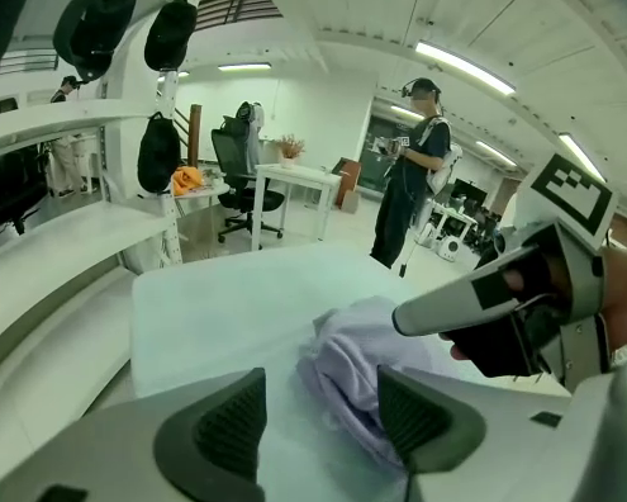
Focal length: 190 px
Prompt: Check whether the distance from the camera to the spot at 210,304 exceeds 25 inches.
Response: Nope

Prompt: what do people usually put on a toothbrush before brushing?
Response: toothpaste

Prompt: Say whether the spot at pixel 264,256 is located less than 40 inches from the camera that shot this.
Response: Yep

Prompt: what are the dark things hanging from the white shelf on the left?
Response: black caps

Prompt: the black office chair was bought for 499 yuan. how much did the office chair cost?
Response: 499 yuan

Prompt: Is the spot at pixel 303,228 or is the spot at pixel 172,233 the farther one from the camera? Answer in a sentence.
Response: I'd go with the spot at pixel 303,228.

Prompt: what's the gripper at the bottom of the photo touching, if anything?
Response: looks like a light purple cloth

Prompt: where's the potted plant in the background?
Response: the potted plant is on a white table, near the black office chair.

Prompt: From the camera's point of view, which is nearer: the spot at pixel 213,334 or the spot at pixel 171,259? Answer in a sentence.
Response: The spot at pixel 213,334 sits closer.

